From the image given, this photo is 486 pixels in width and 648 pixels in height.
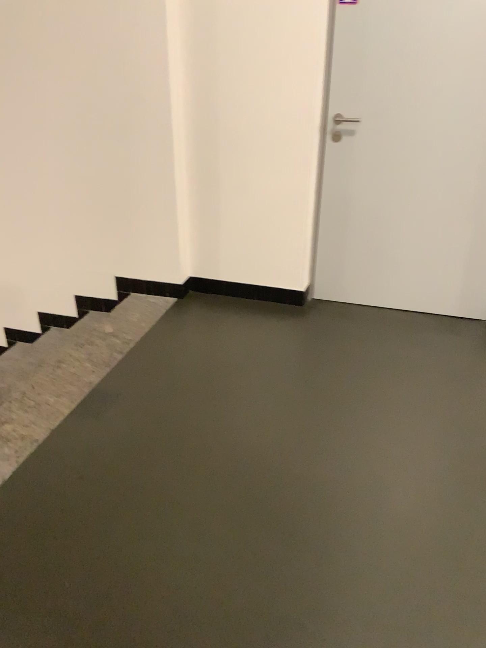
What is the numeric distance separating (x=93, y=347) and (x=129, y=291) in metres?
0.70

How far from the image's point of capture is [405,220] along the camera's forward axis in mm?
2875

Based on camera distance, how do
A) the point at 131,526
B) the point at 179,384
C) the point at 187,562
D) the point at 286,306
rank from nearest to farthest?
1. the point at 187,562
2. the point at 131,526
3. the point at 179,384
4. the point at 286,306

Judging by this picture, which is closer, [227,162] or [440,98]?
[440,98]

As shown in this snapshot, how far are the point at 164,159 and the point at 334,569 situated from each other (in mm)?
2153

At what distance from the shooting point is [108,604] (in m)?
1.48

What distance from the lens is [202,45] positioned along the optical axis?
2.67 m

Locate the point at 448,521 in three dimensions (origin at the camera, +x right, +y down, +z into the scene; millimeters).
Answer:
(666, 661, 1746)

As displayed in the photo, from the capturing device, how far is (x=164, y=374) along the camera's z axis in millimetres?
2494

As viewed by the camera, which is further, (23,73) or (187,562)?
(23,73)

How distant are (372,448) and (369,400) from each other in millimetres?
312

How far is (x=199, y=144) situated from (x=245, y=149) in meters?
0.26

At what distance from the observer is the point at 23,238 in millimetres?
3354

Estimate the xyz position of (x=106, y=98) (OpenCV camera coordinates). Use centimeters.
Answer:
(-70, -113, 281)

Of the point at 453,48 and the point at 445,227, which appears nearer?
the point at 453,48

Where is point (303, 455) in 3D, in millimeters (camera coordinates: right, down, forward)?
(231, 518, 2018)

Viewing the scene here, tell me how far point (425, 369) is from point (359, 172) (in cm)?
108

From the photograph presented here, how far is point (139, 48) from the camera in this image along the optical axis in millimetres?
2645

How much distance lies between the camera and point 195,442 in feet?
6.80

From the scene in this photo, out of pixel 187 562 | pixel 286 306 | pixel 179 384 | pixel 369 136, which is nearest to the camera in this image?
pixel 187 562

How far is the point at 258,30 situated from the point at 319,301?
1.46m

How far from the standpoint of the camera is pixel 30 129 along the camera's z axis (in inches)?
119

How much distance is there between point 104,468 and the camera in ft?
6.35
